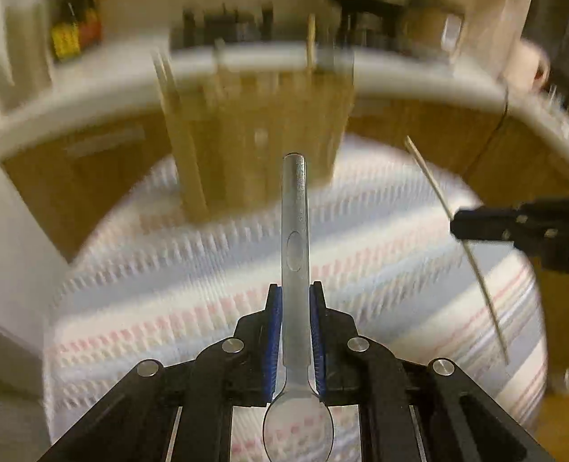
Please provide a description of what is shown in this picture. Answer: A black gripper with blue-lined fingers holds a shiny metal utensil upright above a striped mat, with a tan container behind it and another black gripper holding a thin stick-like object at the right.
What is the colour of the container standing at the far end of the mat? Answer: The container is tan.
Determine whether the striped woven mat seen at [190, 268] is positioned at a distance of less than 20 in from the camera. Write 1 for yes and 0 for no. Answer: 1
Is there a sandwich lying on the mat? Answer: No, there is not.
